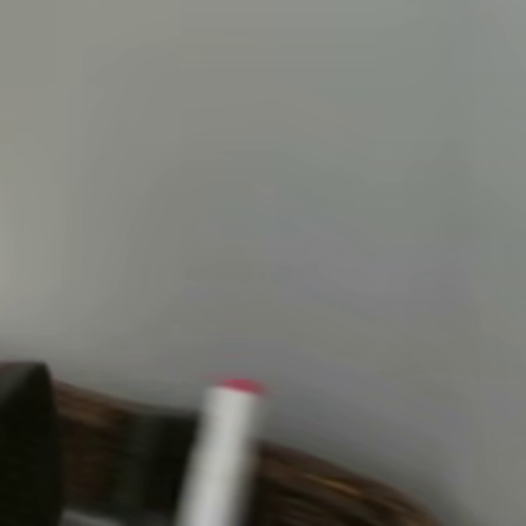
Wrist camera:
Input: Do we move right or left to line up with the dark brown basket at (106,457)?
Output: Left.
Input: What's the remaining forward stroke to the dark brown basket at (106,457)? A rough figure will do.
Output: 23 centimetres.
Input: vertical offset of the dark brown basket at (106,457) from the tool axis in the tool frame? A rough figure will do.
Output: 21 centimetres down.
